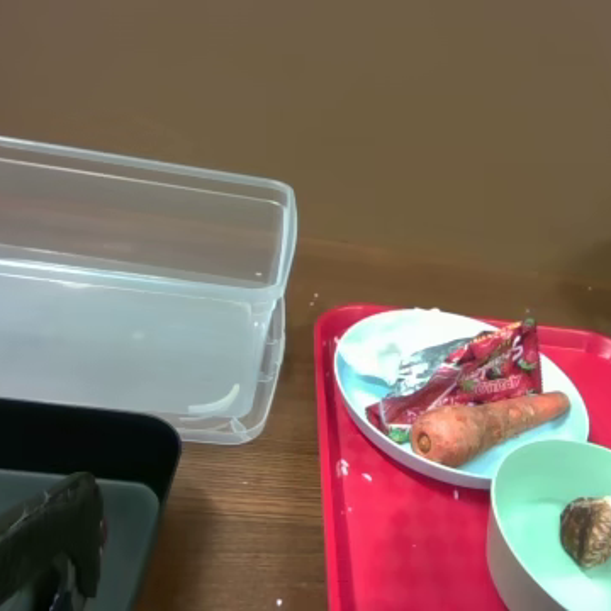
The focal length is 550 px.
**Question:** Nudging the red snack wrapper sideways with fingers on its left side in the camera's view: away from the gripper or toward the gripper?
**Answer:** away from the gripper

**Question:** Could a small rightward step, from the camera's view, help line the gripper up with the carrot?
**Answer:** yes

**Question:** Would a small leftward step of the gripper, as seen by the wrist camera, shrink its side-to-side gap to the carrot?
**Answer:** no

